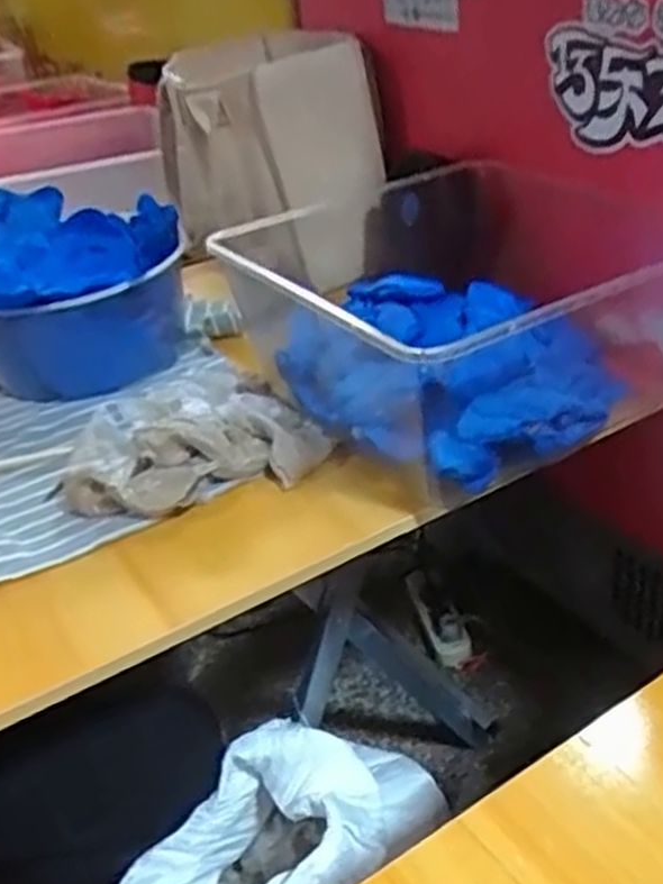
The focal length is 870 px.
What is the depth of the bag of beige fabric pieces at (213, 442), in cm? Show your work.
Edge pixels: (63, 503), (332, 438)
Actual size ≈ 20.9 cm
Apparent size = √((332 - 63)² + (503 - 438)²) = 277 px
Depth = focal length · actual size / apparent size = 870 · 20.9 / 277 = 65.6 cm
